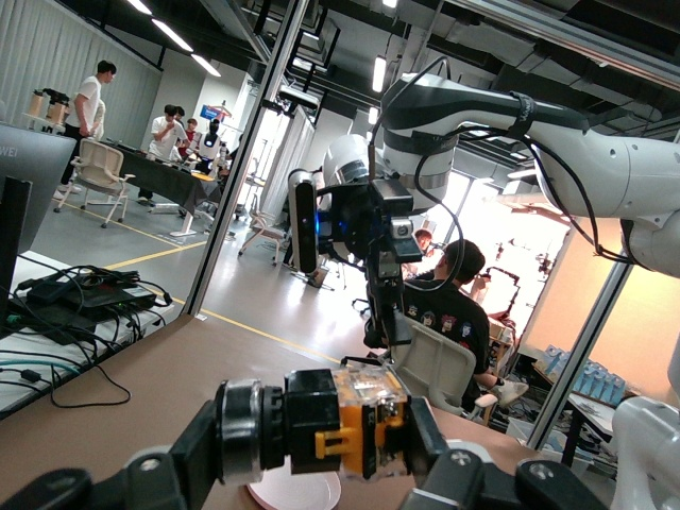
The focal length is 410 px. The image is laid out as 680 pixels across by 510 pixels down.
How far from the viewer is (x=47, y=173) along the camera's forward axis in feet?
3.133

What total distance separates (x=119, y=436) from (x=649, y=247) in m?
0.875

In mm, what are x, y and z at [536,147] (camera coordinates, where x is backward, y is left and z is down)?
(-515, -242, -141)

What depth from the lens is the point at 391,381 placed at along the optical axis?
154mm

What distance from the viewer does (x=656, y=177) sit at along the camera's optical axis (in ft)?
1.616

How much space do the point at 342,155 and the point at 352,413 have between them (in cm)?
44.8

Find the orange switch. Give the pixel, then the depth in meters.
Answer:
(340, 423), 0.137 meters

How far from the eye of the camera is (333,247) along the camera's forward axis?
1.582 ft

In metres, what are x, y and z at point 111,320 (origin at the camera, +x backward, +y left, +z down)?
(-1.038, 0.590, 0.154)

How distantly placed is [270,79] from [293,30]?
0.152 metres

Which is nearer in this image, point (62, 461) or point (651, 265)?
point (651, 265)

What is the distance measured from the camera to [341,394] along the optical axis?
0.143 meters

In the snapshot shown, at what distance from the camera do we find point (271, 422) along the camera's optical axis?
137 millimetres

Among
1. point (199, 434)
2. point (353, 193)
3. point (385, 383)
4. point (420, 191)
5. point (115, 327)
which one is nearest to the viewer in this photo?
point (199, 434)

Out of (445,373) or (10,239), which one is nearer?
(10,239)

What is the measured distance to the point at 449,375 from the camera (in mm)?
1966

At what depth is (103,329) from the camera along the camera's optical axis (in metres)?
0.989
